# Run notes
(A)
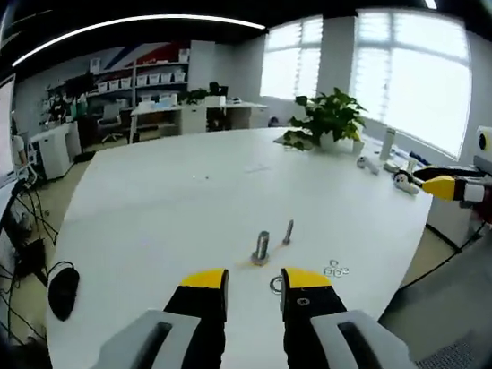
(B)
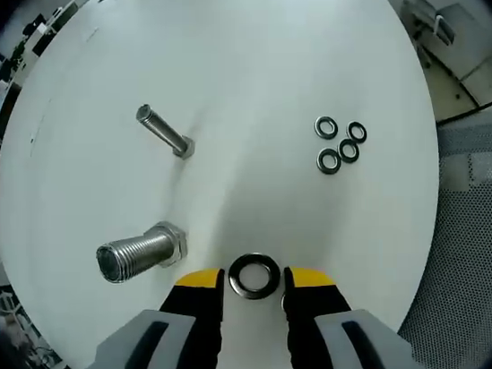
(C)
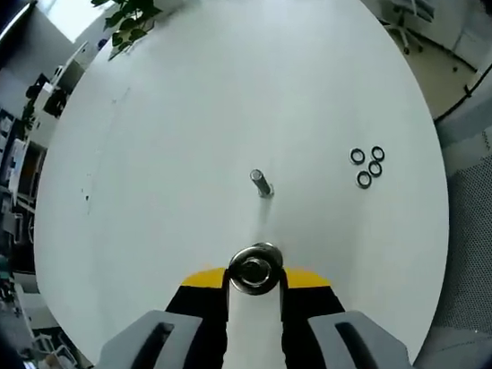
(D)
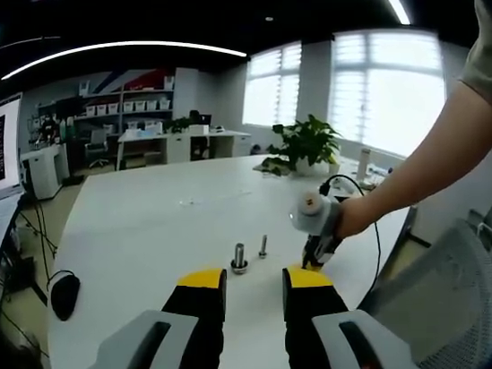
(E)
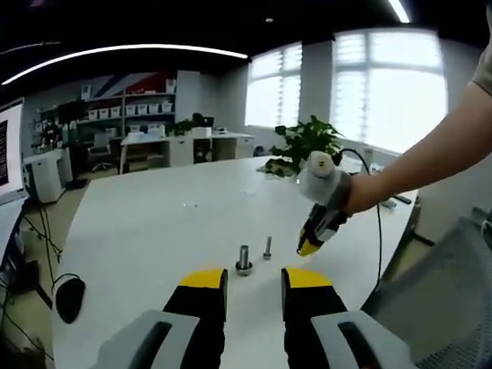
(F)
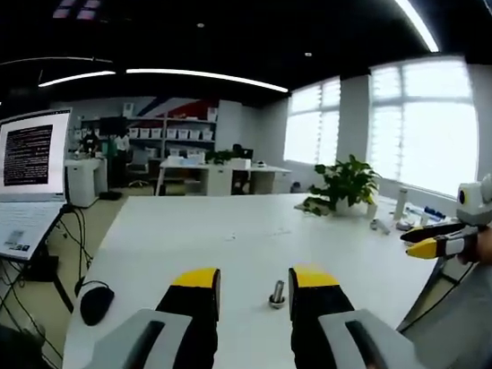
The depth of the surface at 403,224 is 0.80 m.
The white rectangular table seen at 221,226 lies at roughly 0.79 m from the camera.
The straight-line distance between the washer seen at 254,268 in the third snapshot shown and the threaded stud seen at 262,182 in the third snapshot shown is 0.07 m.
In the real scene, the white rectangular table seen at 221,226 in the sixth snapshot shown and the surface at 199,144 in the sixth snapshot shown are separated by 5.30 m, point to point.
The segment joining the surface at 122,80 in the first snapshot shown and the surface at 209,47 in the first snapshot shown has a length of 2.84 m.
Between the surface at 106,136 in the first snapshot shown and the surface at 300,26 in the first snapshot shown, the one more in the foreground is the surface at 300,26 in the first snapshot shown.
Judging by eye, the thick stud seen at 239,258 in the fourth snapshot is 0.36 m from the camera.
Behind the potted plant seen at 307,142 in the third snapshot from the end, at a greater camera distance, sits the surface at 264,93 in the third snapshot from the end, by 2.91 m.
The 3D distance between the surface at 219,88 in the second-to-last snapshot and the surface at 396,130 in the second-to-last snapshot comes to 5.53 m.
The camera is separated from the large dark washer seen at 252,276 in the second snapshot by 0.12 m.
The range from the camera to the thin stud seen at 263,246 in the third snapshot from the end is 0.41 m.
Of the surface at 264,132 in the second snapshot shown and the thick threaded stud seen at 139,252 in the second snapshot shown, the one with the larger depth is the surface at 264,132 in the second snapshot shown.
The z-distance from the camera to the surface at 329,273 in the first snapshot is 0.30 m.
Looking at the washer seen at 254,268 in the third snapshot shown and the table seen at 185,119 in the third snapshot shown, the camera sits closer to the washer.
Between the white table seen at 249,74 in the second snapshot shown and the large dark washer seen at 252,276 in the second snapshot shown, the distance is 0.16 m.
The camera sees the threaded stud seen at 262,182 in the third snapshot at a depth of 0.16 m.
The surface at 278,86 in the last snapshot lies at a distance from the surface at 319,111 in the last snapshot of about 1.38 m.
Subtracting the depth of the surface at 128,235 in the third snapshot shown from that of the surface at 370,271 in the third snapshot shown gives -0.08 m.
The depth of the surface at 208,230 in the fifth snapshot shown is 0.53 m.
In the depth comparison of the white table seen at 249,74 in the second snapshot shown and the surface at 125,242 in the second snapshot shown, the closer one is the surface at 125,242 in the second snapshot shown.
